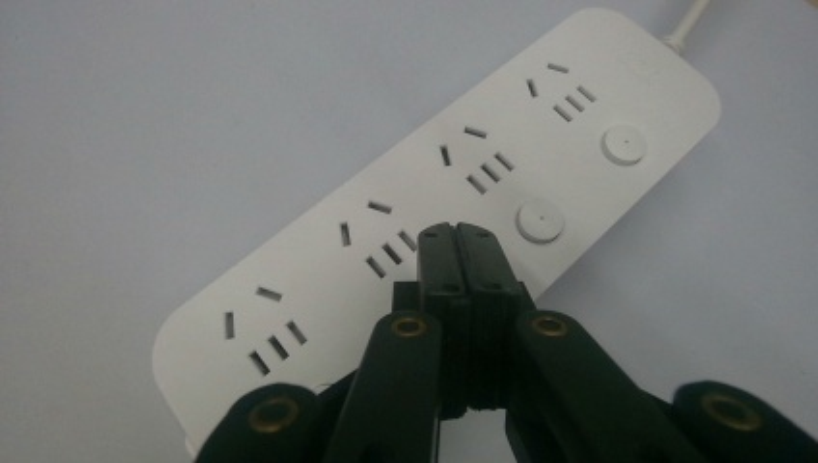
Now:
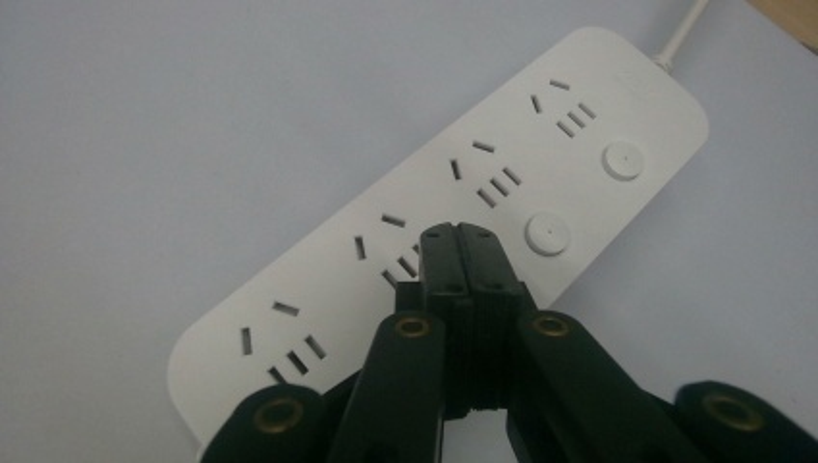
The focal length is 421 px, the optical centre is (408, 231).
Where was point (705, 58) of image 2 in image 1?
[724, 40]
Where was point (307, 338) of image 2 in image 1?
[289, 323]
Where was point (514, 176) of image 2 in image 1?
[506, 161]
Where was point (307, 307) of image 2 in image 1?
[290, 293]
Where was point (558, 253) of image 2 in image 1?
[552, 240]
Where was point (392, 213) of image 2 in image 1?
[379, 199]
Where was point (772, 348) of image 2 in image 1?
[798, 347]
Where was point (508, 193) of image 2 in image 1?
[499, 179]
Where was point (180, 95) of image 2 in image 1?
[184, 91]
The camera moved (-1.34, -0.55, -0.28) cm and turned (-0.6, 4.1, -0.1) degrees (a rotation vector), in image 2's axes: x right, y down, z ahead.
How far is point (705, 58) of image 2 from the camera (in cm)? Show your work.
Same point in image 1: (724, 40)
Lens distortion: small
Without the rotation = (724, 40) rotated by (0.6, -4.1, 0.1) degrees = (681, 45)
Shift in x = 681 - 705 = -24 px
Pixels from centre = 681 - 408 = 273 px
Depth = (focal length · move right - pixels from centre · move ahead) / shift = (421 · (-1.34) - 273 · (-0.28)) / (-24) = (-564.14 - (-76.44)) / (-24) = -487.7 / (-24) = 20.3 cm
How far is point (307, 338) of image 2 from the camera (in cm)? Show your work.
Same point in image 1: (289, 323)
Lens distortion: small
Without the rotation = (289, 323) rotated by (0.6, -4.1, 0.1) degrees = (256, 320)
Shift in x = 256 - 307 = -51 px
Pixels from centre = 256 - 408 = -152 px
Depth = (focal length · move right - pixels from centre · move ahead) / shift = (421 · (-1.34) - (-152) · (-0.28)) / (-51) = (-564.14 - 42.56) / (-51) = -606.7 / (-51) = 11.9 cm
